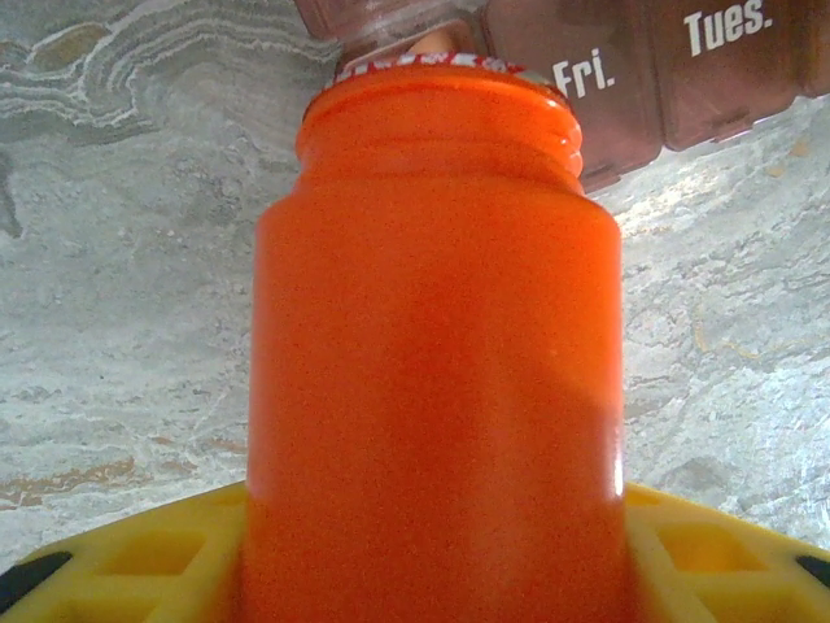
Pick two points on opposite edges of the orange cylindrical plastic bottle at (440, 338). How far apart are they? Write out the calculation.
Real size ~ 4.6 cm
Edge pixels: (253, 338), (620, 338)
Size in the image = 620 - 253 = 367 px
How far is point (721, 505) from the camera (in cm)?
17.9
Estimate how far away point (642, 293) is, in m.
0.140
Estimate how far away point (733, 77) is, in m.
0.097
